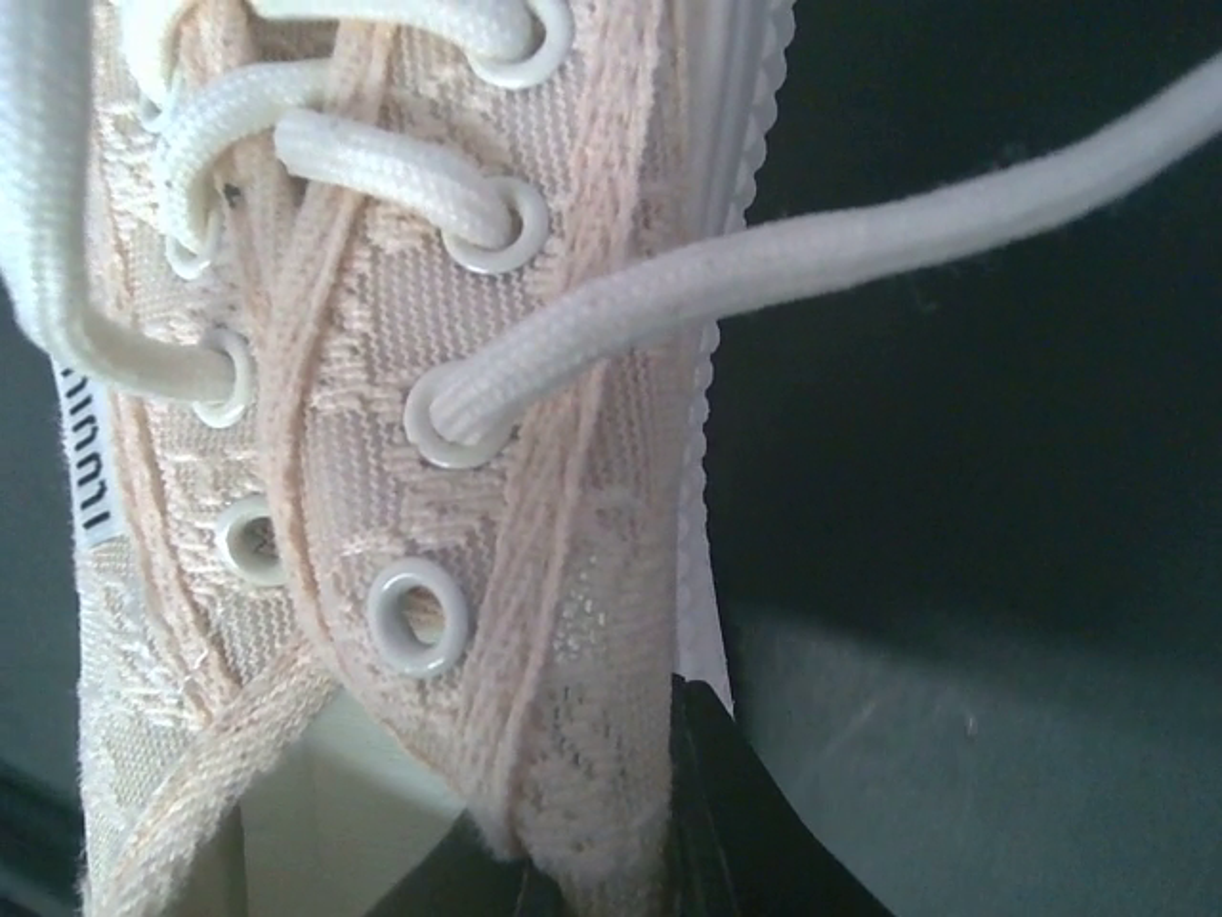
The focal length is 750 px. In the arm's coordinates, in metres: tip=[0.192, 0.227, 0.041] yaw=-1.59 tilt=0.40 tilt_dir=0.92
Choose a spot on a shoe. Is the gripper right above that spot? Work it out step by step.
Shoe: pixel (379, 342)
Where the gripper would land: (682, 626)
Error right in the picture ≈ -0.011 m
Error up in the picture ≈ 0.050 m
Picture right, in the arm's axes = (cos(yaw), sin(yaw)) = (cos(-1.59), sin(-1.59)) = (-0.019, -1.000)
Picture up, in the arm's axes = (-sin(yaw), cos(yaw)) = (1.000, -0.019)
Move = error right × picture right + error up × picture up = -0.011 × (-0.019, -1.000) + 0.050 × (1.000, -0.019) = (0.050, 0.010) m
New position = tip + move = (0.192, 0.227) + (0.050, 0.010) = (0.242, 0.237) m
Distance to move = √(0.050² + 0.010²) = 0.051 m
Lined up (within 0.02 m)? 0.051 ≥ 0.02, so no
